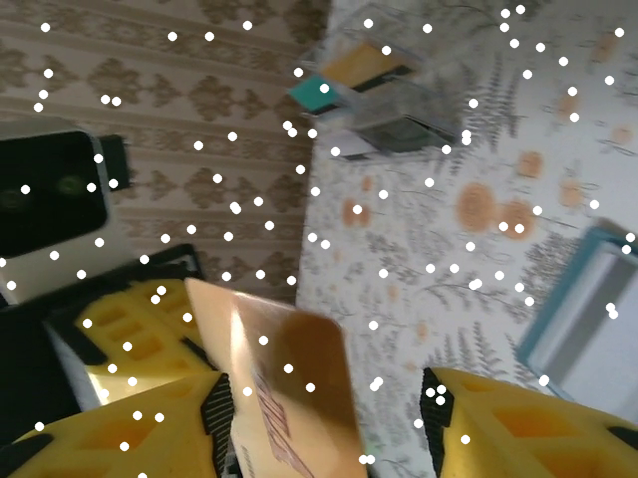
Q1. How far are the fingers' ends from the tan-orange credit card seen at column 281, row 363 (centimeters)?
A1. Right now, the tan-orange credit card seen at column 281, row 363 is 1.4 centimeters from the gripper tips.

